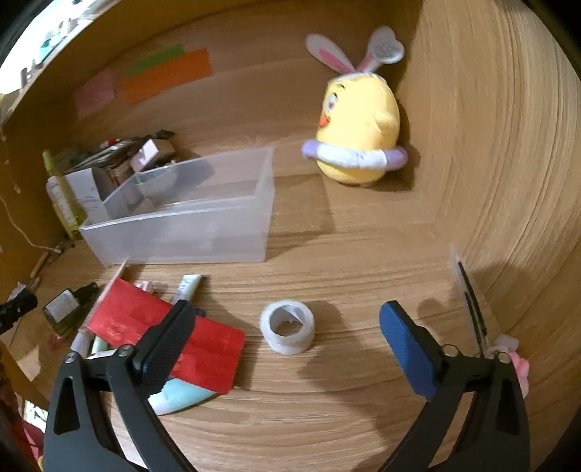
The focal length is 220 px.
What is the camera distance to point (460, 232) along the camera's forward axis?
194 millimetres

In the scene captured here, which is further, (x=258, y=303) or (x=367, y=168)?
(x=367, y=168)

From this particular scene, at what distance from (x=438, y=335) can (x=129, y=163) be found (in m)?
0.541

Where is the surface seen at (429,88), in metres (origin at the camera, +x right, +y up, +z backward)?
(0.180, 0.193, -0.190)

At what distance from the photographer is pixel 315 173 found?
0.384m

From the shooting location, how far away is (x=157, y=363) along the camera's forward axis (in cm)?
6.5

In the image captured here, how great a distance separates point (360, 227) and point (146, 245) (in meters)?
0.253

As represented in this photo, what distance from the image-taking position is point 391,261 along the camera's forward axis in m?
0.210

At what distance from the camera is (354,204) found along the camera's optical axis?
295mm

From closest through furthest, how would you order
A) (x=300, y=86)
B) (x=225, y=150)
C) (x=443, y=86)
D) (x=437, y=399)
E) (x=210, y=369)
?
(x=437, y=399), (x=210, y=369), (x=443, y=86), (x=300, y=86), (x=225, y=150)

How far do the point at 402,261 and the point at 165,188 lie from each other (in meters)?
0.371

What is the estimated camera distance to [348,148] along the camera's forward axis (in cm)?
25.6

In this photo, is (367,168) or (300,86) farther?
(300,86)

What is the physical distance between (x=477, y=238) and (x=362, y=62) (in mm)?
301

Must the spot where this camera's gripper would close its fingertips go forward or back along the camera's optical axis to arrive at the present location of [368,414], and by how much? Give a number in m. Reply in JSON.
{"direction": "back", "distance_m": 0.021}

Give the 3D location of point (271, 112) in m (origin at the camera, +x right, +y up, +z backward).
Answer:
(-0.029, 0.243, -0.373)

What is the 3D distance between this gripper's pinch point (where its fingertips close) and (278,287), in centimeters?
7.6

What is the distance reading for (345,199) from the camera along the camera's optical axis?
0.309 m

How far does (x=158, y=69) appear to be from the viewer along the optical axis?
0.953 ft

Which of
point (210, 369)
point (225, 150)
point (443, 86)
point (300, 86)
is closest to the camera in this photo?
point (210, 369)

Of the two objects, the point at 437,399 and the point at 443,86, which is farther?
the point at 443,86

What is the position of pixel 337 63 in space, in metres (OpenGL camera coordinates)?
(0.084, 0.292, -0.275)

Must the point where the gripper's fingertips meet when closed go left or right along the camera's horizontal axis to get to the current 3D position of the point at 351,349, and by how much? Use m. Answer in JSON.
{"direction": "right", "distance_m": 0.048}

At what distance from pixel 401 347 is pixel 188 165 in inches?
13.82

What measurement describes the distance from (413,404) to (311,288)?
13.5cm

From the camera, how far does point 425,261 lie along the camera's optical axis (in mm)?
202

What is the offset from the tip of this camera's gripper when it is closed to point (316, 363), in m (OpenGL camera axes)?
(0.020, -0.052, -0.016)
